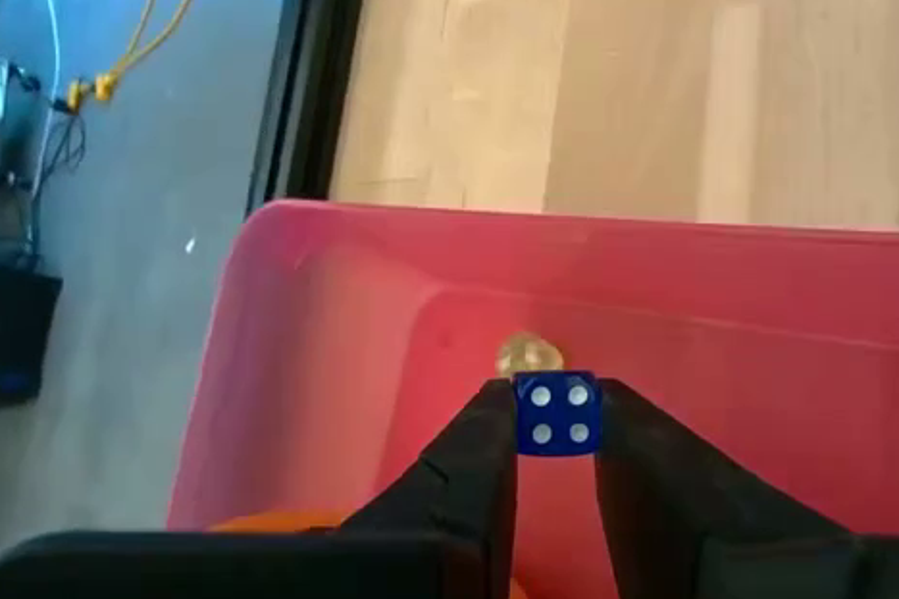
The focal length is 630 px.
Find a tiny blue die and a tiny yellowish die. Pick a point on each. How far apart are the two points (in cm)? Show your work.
Tiny blue die: pixel (557, 415), depth ≈ 9.9 cm
Tiny yellowish die: pixel (528, 355), depth ≈ 18.3 cm
Offset in the image plane ≈ 0.2 cm
Depth offset = 18.3 - 9.9 = 8.4 cm
Straight-line distance = √(offset in the image plane² + depth offset²) = √(0.2² + 8.4²) = 8.4 cm
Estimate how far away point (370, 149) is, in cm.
25.3
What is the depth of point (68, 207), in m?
2.29
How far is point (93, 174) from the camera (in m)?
2.23
